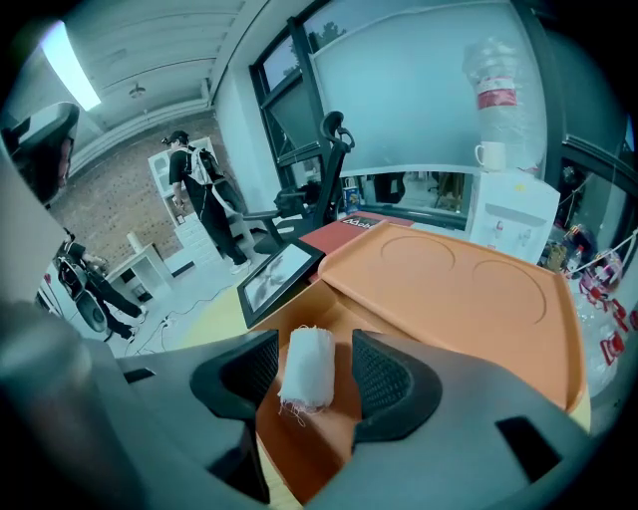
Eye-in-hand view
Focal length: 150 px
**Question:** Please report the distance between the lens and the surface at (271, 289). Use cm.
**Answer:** 22.9

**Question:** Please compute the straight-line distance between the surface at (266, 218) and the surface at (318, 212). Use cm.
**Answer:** 29.5

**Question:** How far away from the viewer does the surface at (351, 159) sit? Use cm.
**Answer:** 121.5

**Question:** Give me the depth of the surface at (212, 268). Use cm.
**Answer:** 206.2

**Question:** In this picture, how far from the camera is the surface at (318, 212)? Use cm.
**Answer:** 85.6

